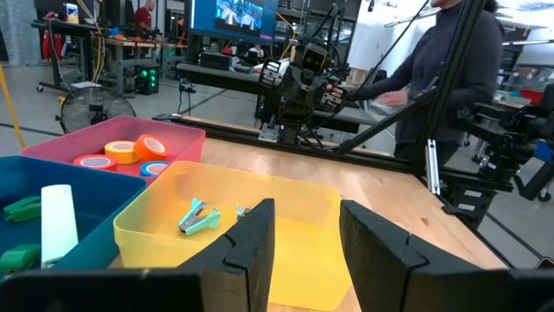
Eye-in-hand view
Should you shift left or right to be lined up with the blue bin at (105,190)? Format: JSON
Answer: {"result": "left"}
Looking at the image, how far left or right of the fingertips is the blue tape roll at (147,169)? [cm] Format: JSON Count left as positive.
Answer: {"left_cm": 23.3}
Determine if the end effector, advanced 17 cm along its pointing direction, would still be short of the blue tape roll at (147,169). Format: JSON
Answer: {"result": true}
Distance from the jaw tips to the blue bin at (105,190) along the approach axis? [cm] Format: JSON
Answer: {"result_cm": 23.0}
